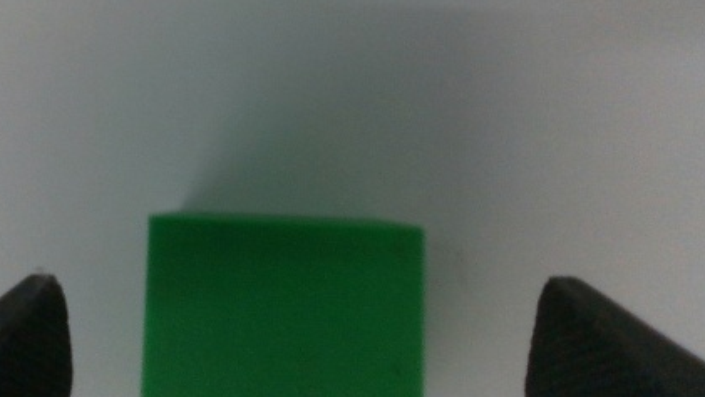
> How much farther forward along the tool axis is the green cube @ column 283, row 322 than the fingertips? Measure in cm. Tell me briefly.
2 centimeters forward.
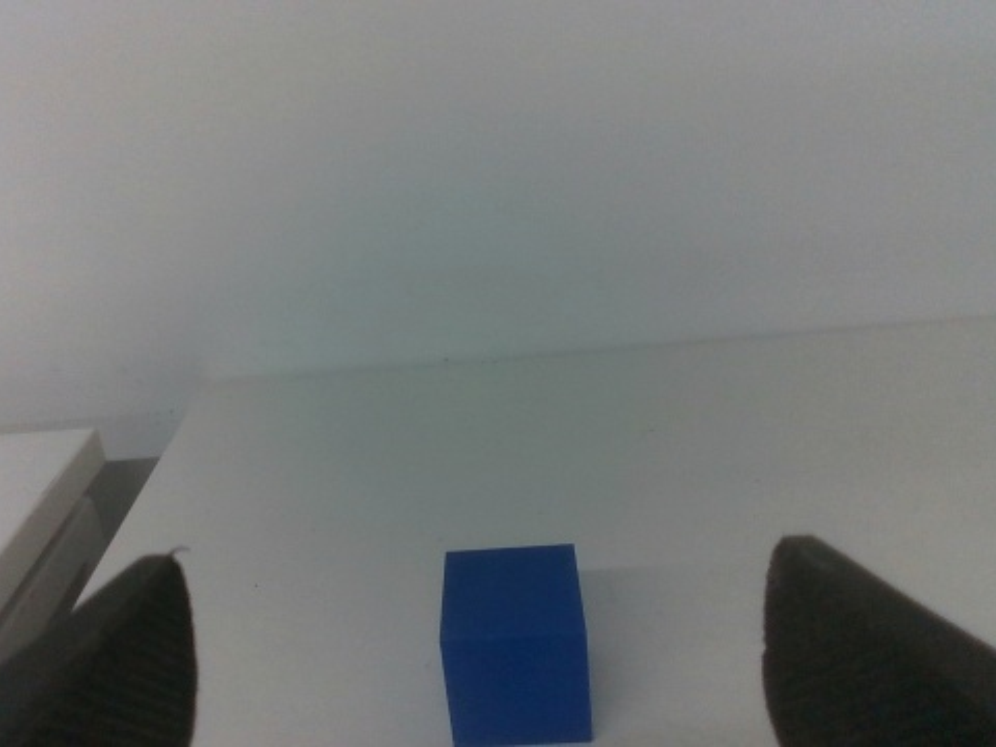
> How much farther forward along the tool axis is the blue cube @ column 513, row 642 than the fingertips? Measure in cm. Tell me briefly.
16 centimeters forward.
